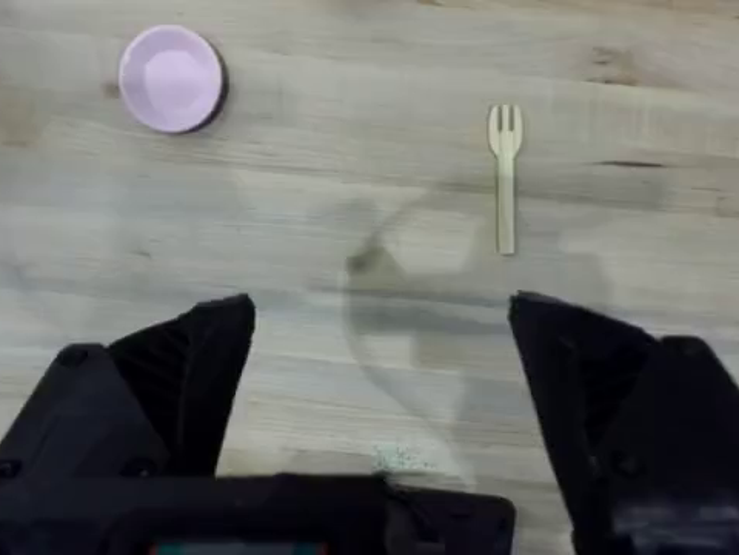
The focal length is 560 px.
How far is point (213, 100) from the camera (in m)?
0.427
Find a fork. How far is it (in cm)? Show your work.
Pixel: (505, 125)
Edges: (505, 105), (505, 255)
Apparent size = 255 - 105 = 150 px
True size ≈ 11.4 cm
Depth = focal length · true size / apparent size = 560 · 11.4 / 150 = 42.6 cm
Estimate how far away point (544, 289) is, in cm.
44.2
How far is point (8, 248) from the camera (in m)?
0.455
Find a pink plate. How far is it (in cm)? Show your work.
Pixel: (171, 71)
Edges: (119, 78), (224, 78)
Apparent size = 224 - 119 = 105 px
True size ≈ 8.1 cm
Depth = focal length · true size / apparent size = 560 · 8.1 / 105 = 43.2 cm
